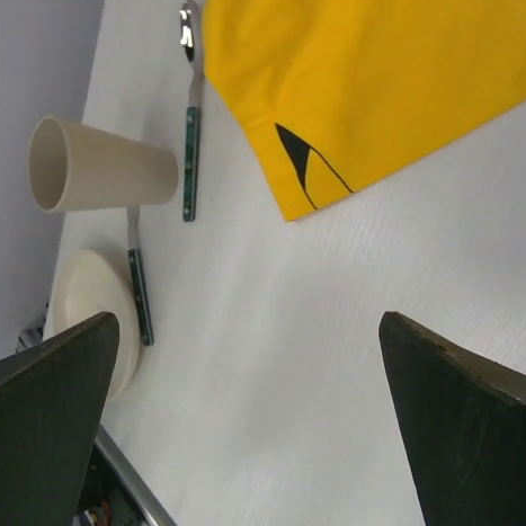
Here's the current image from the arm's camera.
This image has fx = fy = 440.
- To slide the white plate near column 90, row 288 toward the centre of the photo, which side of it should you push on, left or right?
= left
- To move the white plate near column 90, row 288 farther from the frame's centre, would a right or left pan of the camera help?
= right
